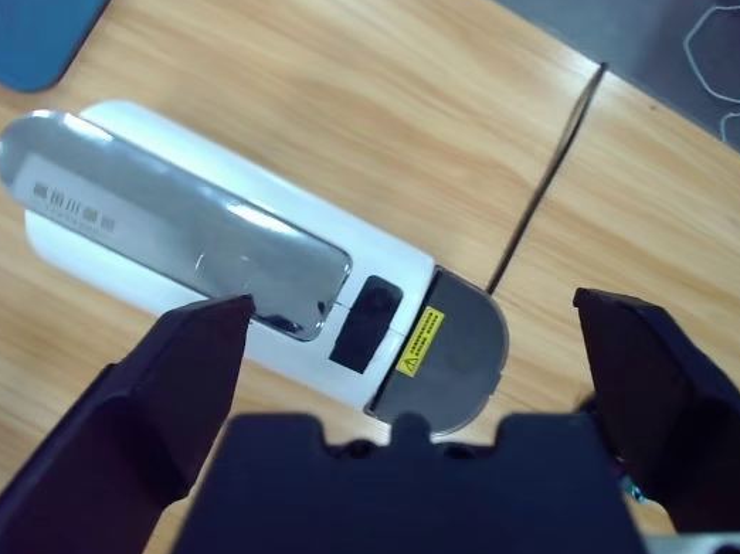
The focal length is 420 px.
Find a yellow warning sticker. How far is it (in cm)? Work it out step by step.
Location: (418, 343)
Edge pixels: (404, 373), (436, 309)
Size in the image = sqrt((436 - 404)^2 + (373 - 309)^2) = 72 px
True size ≈ 4.5 cm
Depth = focal length * true size / size in the image = 420 * 4.5 / 72 = 26.2 cm
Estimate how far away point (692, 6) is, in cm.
127.8
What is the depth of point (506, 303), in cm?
44.5
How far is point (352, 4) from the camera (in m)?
0.425
